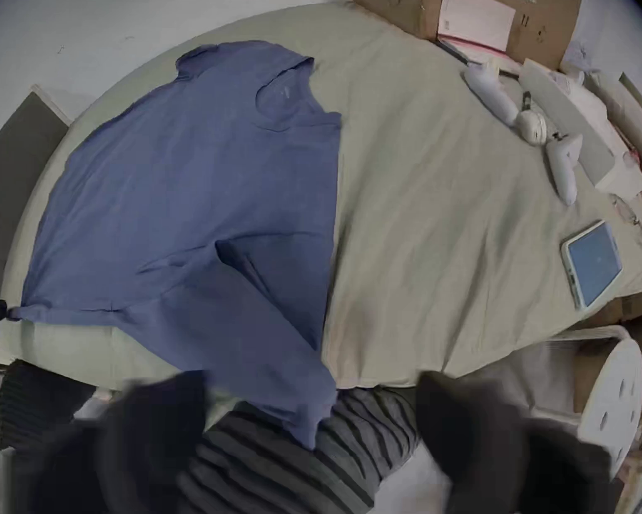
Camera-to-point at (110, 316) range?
The camera is 173 millimetres from the point at (110, 316).
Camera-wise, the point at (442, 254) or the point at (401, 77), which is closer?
It's the point at (442, 254).
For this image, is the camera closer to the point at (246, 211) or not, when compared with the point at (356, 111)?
yes
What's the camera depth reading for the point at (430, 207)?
Depth: 200 millimetres.
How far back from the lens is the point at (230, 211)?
Roughly 207 millimetres from the viewpoint.
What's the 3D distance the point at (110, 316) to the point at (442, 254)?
Just about 326 millimetres.
